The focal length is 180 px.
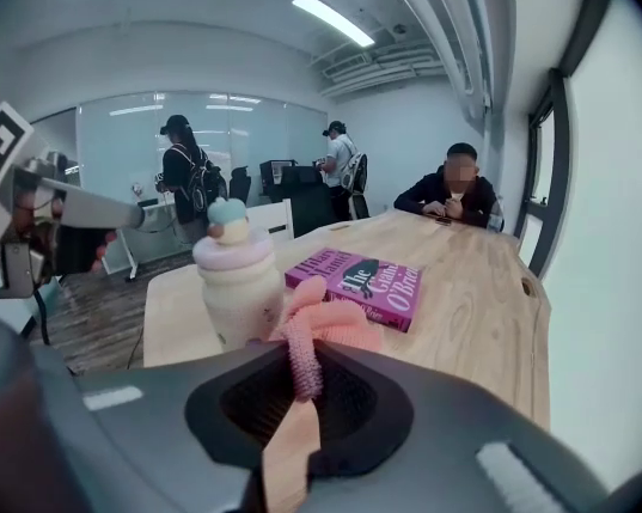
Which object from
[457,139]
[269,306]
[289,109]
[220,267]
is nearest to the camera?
[220,267]

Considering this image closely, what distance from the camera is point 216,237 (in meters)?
0.12

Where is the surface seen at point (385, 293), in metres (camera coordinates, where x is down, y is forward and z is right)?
(0.063, 0.296, 0.110)

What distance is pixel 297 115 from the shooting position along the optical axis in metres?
2.93

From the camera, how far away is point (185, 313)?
26.8 cm

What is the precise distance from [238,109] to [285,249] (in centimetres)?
307.2

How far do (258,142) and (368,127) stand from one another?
2.15 metres

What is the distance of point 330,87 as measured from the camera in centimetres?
280.5

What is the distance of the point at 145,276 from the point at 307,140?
365.6 cm

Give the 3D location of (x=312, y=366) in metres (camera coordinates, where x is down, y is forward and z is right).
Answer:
(0.057, 0.086, -0.004)

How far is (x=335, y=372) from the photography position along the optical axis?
0.253 ft

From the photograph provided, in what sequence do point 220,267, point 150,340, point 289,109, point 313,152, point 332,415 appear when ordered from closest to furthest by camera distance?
point 332,415, point 220,267, point 150,340, point 289,109, point 313,152

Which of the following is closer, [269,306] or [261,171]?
[269,306]

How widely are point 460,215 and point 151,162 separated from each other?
3297 mm

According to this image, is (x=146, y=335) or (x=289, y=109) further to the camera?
(x=289, y=109)

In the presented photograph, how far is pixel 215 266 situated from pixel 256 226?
2.028 feet

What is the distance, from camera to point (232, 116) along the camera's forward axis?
2.17 metres

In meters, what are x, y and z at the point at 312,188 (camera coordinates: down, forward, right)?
(-0.511, 1.293, -0.058)

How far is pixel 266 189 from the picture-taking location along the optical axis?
2.74 metres

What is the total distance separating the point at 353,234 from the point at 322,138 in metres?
3.82

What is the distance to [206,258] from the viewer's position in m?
0.11

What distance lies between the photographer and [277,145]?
288.3 cm

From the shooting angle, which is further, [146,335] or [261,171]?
[261,171]
